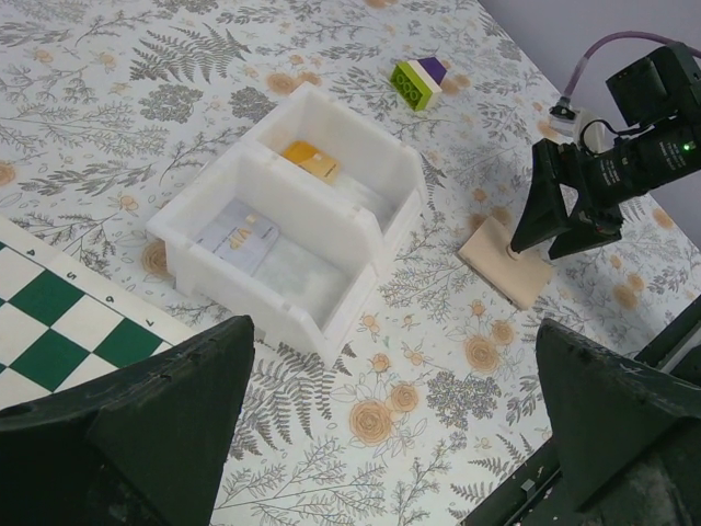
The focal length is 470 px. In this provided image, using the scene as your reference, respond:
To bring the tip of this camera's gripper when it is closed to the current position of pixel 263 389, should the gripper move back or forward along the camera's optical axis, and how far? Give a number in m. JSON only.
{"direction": "forward", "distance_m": 0.260}

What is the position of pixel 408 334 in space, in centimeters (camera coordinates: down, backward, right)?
(7.3, -47.6, 5.9)

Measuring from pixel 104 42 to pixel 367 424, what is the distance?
0.507m

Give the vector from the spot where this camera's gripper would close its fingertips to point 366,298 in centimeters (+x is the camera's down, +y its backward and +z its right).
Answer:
(1.3, -29.7, 0.3)

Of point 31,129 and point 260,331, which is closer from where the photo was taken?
point 260,331

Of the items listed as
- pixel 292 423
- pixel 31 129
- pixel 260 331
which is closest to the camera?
pixel 292 423

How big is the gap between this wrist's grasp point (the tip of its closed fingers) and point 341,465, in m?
0.288

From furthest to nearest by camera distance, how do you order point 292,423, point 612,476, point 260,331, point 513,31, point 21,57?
point 513,31
point 21,57
point 260,331
point 292,423
point 612,476

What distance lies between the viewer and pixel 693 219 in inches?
28.45

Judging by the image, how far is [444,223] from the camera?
1.866 feet

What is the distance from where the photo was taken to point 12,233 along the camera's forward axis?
418 millimetres

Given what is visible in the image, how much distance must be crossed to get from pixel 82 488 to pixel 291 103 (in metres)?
0.457

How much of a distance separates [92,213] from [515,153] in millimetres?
546

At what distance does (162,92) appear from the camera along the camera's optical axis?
0.546 m

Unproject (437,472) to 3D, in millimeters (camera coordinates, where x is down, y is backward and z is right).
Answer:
(187, -412, 78)

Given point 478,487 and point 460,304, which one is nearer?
point 478,487

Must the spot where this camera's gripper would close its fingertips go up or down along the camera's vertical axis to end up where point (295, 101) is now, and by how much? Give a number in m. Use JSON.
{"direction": "up", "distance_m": 0.185}

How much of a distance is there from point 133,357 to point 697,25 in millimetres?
842

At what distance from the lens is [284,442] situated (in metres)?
0.392

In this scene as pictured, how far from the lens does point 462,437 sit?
43.5 cm

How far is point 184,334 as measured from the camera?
41.3cm

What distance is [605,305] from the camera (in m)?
0.578

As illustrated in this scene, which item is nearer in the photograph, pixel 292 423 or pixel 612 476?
pixel 612 476

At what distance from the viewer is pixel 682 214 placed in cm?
72.8

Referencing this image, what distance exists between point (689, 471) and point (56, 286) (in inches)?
17.56

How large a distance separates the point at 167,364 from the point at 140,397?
0.62 inches

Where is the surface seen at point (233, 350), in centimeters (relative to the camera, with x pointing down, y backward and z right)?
(2.4, -13.3, -3.2)
